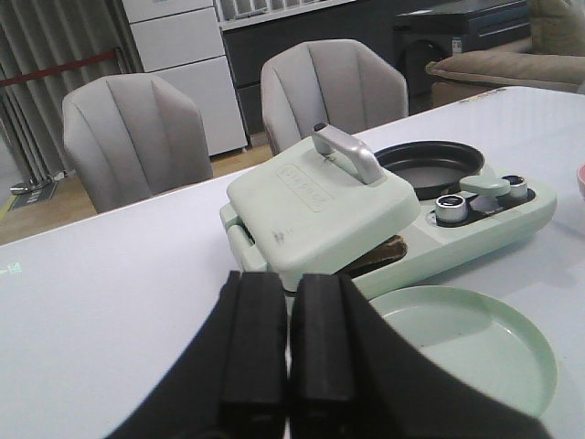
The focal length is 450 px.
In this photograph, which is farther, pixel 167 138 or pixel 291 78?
pixel 167 138

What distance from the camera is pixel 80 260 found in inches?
28.73

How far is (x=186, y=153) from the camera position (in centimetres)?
173.4

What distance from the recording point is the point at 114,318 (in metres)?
0.567

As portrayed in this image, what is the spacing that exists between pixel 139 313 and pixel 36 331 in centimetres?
13.5

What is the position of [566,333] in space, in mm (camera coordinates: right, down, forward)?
(248, 122, 411)

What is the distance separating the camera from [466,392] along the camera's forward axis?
0.066 meters

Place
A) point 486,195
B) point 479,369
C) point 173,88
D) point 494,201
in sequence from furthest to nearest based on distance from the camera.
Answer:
point 173,88 > point 494,201 > point 486,195 > point 479,369

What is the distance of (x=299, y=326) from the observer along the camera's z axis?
0.313 ft

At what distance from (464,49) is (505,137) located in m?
1.310

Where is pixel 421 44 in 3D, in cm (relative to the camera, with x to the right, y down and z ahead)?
(64.3, -77.4, 225.6)

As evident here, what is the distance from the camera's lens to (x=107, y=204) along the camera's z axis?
5.240 feet

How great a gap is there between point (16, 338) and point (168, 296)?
0.191 meters

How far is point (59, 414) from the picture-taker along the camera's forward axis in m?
0.439

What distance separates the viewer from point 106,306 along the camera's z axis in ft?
1.947

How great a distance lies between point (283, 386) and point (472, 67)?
6.258 feet

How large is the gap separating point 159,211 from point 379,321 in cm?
80.3

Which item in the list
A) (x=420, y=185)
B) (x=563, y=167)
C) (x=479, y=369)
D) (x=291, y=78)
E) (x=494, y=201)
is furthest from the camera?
(x=291, y=78)

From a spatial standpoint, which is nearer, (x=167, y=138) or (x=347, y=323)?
(x=347, y=323)

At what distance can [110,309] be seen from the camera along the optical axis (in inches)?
23.13

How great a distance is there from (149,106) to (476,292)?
4.919 feet

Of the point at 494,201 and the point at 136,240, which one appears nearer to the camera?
the point at 494,201

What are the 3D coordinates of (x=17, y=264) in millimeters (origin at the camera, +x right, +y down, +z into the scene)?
(-463, 110, 760)
